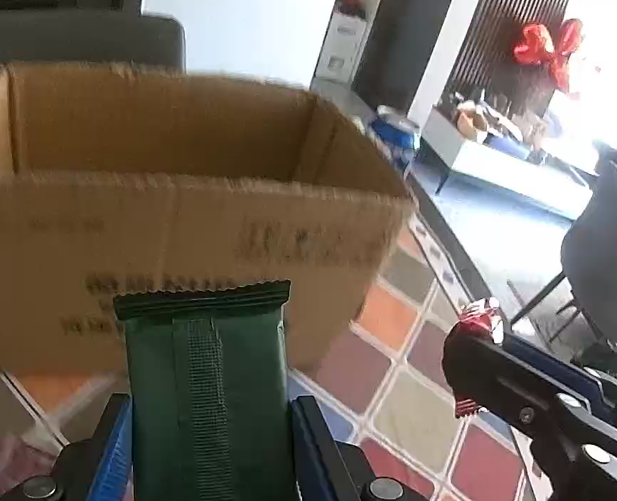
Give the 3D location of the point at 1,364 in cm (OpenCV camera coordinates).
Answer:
(-18.1, 6.6, 20.7)

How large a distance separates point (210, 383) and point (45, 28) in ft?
2.224

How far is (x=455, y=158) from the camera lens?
2.268 meters

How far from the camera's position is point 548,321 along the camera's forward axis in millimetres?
1874

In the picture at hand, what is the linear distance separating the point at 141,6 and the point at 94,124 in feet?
3.660

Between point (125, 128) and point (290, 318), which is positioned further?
point (125, 128)

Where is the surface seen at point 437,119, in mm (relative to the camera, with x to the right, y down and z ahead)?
(770, -755, 2393)

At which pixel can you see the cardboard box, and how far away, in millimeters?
(146, 211), 171 millimeters

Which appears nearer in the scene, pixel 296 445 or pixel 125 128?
pixel 296 445

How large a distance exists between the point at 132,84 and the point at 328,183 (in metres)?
0.153

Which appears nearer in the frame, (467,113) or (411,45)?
(467,113)

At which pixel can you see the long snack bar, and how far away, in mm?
(214, 445), 97 mm

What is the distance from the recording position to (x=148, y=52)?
60.5 centimetres

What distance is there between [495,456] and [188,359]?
1.004 ft

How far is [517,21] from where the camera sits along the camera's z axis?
2137mm

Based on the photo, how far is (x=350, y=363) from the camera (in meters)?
0.327

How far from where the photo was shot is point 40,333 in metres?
0.199

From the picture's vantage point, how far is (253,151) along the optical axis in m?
0.330

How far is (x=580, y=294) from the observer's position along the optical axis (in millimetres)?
1264
